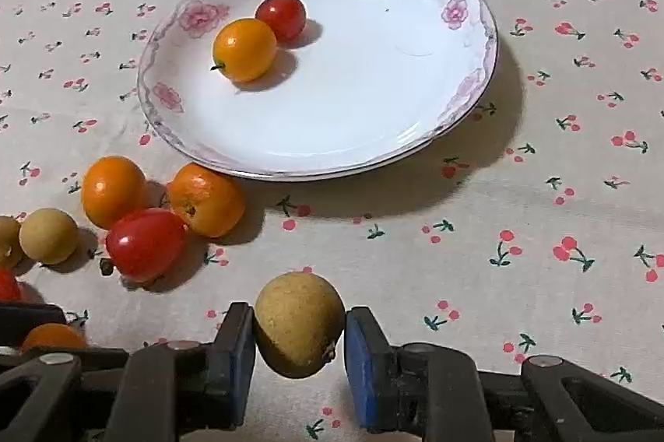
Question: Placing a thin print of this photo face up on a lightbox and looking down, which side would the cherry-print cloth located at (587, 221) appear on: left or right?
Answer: right

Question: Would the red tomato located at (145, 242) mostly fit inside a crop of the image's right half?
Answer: no

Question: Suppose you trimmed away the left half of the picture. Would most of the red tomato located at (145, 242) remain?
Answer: no

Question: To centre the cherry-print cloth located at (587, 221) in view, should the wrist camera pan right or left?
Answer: right

